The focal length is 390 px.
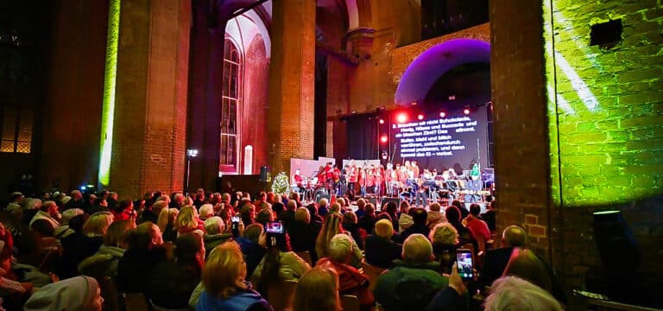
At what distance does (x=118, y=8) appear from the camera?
1112cm

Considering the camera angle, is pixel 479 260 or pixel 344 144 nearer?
pixel 479 260

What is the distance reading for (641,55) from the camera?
12.3 feet

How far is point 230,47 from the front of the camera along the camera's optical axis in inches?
864

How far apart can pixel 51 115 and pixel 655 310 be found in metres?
16.9

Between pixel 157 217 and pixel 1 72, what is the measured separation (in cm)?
1326

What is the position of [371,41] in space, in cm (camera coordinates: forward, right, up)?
(1814, 188, 535)

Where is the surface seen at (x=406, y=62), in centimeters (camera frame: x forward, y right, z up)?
(1689, 325, 404)

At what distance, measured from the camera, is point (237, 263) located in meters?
1.91

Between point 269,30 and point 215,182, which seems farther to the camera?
point 269,30

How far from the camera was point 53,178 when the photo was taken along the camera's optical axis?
13.5 meters

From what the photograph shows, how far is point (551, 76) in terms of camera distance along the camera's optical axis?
4297 millimetres

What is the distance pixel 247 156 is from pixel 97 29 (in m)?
9.42

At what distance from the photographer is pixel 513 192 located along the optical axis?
15.5ft

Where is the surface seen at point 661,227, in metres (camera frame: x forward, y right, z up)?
(3.61, 3.07, -0.67)

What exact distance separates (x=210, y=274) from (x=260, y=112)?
20.5 meters

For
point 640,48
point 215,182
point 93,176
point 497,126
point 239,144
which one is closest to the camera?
point 640,48

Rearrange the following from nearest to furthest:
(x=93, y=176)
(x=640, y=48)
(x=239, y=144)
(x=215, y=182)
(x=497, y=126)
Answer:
(x=640, y=48) → (x=497, y=126) → (x=93, y=176) → (x=215, y=182) → (x=239, y=144)

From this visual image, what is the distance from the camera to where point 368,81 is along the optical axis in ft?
60.1

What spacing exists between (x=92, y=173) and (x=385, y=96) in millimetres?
12128

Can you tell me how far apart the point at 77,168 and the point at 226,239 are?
514 inches

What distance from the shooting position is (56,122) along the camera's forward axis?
13.9 meters

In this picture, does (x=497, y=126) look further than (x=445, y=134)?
No
